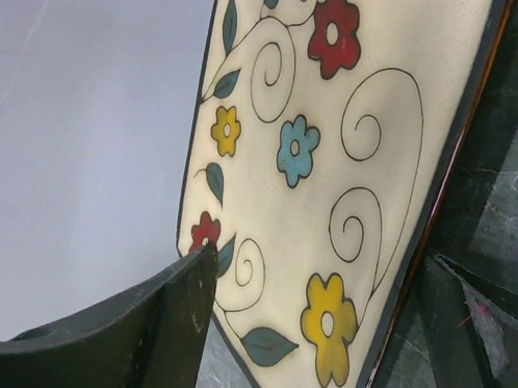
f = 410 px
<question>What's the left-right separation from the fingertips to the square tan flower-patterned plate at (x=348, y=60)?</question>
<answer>14 millimeters to the right, roughly.</answer>
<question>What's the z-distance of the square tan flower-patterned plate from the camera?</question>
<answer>The square tan flower-patterned plate sits about 170 millimeters away.</answer>
